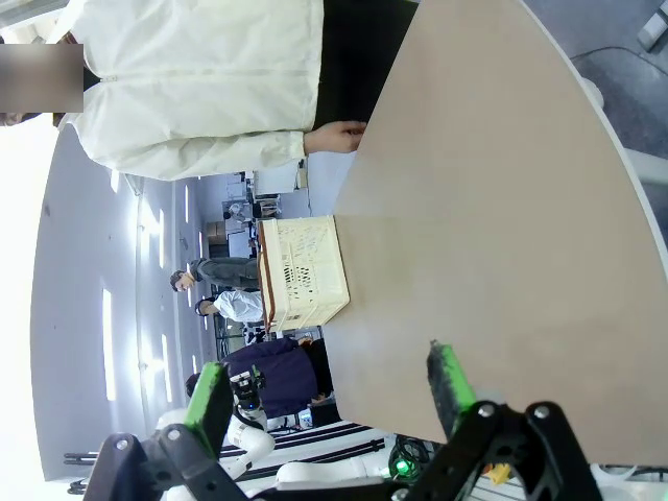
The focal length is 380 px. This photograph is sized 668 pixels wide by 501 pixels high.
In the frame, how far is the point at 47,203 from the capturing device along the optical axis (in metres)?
2.04

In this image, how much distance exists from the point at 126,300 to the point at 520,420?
10.605ft

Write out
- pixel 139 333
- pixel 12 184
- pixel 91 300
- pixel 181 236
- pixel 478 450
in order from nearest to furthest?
1. pixel 478 450
2. pixel 12 184
3. pixel 91 300
4. pixel 139 333
5. pixel 181 236

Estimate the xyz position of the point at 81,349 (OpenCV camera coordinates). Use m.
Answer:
(-1.811, 0.657, 2.222)

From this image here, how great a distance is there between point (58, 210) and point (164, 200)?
1280 millimetres

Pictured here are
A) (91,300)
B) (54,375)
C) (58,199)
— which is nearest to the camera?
(54,375)

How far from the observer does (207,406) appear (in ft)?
0.44

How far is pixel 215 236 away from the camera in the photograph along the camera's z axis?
3.60 meters

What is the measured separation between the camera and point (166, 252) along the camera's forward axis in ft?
10.98

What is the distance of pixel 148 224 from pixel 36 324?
5.009ft

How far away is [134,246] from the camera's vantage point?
2953 millimetres

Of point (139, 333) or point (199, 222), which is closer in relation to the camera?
point (139, 333)

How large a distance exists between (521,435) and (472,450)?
0.077 ft

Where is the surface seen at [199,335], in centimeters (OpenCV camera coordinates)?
(-137.2, 79.6, 362.5)

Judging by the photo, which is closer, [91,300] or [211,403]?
[211,403]

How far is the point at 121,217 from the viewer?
2837 millimetres

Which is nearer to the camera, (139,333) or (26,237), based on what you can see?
(26,237)

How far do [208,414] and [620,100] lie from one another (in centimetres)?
73.3

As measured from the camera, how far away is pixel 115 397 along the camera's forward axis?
8.025 ft

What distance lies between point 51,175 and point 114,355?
1446 mm

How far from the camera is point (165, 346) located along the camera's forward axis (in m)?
3.18

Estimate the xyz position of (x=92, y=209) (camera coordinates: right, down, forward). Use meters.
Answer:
(-1.884, -0.377, 2.497)

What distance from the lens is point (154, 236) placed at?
3232 millimetres
